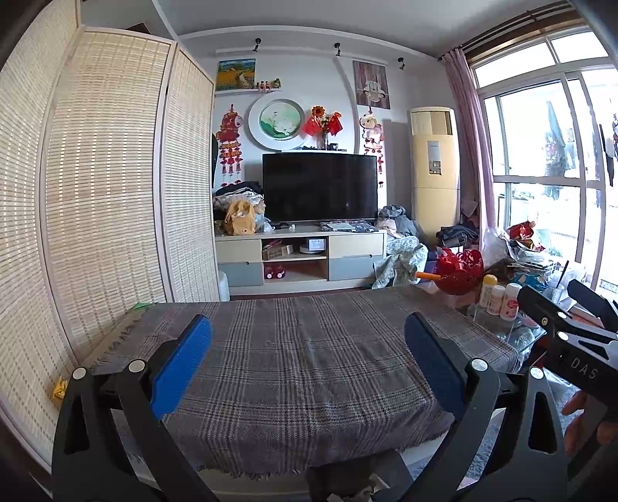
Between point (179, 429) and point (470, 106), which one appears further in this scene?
point (470, 106)

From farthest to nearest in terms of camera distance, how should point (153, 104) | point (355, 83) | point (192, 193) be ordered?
point (355, 83) → point (192, 193) → point (153, 104)

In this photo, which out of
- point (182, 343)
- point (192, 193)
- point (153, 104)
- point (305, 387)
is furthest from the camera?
point (192, 193)

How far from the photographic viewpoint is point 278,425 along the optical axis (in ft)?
0.926

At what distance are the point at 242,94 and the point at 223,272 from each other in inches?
66.98

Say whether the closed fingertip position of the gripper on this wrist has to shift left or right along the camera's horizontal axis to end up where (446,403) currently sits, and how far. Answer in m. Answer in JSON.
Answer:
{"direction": "right", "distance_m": 0.052}

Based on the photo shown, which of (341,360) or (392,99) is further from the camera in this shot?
(392,99)

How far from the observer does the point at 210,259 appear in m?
1.196

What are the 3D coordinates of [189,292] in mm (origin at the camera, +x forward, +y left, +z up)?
(954, 542, -194)

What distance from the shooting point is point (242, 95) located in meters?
1.915

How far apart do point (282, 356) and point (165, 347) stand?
42.5 cm

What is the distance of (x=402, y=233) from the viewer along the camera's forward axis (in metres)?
2.000

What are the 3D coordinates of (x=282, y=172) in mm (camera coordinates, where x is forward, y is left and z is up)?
(2004, 247, 675)

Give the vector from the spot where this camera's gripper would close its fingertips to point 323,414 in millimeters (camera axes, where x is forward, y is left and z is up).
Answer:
(174, -21, -222)

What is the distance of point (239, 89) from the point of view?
1885mm

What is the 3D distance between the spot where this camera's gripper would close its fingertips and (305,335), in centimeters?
44.9

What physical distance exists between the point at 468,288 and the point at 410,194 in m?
1.894

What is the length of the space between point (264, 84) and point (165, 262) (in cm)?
201.9

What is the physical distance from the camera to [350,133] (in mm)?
2145

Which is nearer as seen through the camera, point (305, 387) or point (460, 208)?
point (305, 387)

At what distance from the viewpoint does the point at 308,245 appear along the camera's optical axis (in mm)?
1813

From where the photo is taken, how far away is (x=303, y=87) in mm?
1980

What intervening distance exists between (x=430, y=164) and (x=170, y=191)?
204.9 centimetres

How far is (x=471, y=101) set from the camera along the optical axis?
152.9 cm

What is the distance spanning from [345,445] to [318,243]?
5.140ft

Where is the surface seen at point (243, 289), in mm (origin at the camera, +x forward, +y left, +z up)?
(1747, 511, -305)

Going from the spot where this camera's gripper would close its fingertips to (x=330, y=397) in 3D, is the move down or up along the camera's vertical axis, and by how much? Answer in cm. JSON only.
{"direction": "down", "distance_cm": 21.4}
